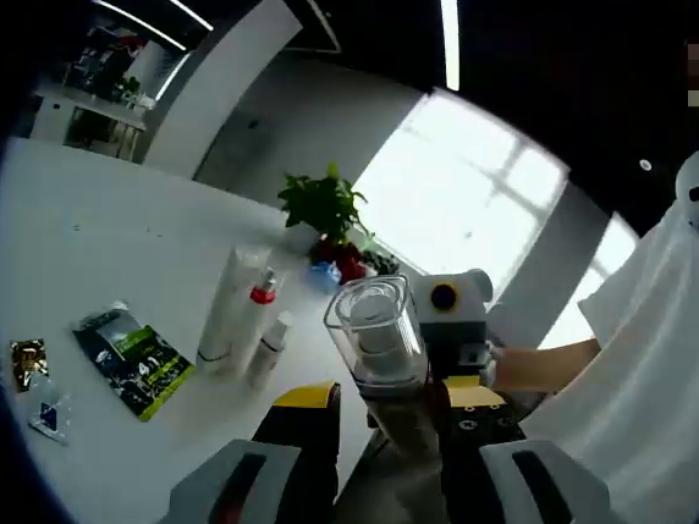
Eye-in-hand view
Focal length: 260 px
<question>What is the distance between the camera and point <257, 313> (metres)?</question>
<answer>0.302 m</answer>
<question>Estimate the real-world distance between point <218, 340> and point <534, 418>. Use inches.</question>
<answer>14.0 in</answer>
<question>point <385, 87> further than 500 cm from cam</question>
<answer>No</answer>
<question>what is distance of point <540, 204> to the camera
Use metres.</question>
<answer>1.881 m</answer>
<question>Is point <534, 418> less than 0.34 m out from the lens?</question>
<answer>Yes</answer>
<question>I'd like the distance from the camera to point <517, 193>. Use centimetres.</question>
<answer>195.7 cm</answer>
